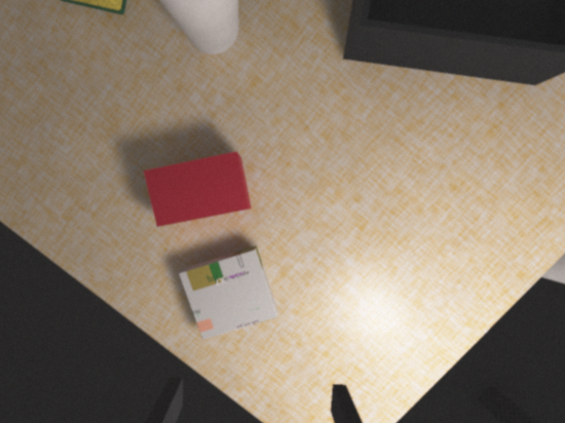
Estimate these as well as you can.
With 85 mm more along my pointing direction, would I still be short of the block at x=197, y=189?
yes
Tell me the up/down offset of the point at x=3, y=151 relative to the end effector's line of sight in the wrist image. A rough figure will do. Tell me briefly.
That's 121 mm up, gripper frame.
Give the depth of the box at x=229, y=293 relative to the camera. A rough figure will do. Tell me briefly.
291 mm or so.
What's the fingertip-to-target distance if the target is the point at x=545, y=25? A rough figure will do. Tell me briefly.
419 mm from the fingertips.
